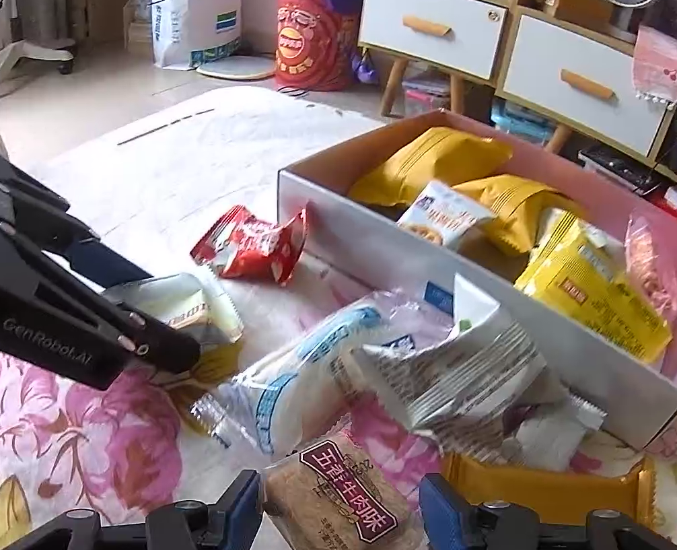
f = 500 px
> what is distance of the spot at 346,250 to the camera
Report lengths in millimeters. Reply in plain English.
Looking through the camera, the spot at 346,250 is about 286 millimeters away.
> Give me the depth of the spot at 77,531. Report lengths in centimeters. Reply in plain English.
From the viewpoint of this photo, the spot at 77,531 is 7.2 centimeters away.
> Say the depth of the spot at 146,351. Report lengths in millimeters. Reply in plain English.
The spot at 146,351 is at a depth of 182 millimeters.
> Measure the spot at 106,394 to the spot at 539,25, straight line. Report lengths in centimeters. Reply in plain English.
distance from the spot at 106,394 to the spot at 539,25 is roughly 109.9 centimeters
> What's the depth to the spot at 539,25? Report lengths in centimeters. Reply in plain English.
The spot at 539,25 lies at roughly 94.3 centimeters from the camera.
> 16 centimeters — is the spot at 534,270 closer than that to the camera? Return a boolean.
false
